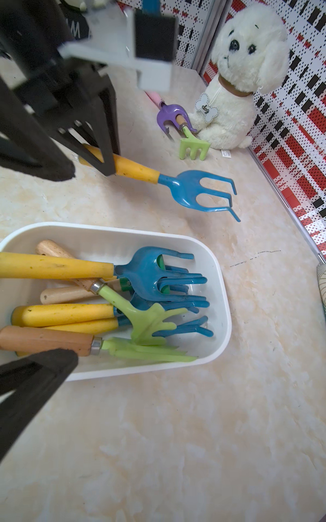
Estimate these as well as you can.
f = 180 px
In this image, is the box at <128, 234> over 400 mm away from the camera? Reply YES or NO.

NO

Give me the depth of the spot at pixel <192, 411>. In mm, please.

238 mm

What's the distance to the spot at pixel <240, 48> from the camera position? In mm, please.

339 mm

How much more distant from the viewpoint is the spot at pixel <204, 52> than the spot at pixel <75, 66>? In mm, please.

509 mm

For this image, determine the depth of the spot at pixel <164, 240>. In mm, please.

264 mm

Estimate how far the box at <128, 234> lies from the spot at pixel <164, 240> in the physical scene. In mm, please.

50 mm

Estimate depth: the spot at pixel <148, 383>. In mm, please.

235 mm

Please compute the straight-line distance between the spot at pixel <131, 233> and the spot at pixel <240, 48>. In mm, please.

413 mm

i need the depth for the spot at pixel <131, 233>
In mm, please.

243 mm

